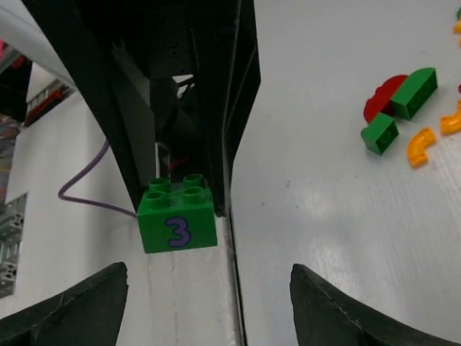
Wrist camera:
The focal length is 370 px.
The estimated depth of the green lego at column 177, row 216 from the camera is 15.1 centimetres.
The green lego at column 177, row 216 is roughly 3.1 centimetres across.
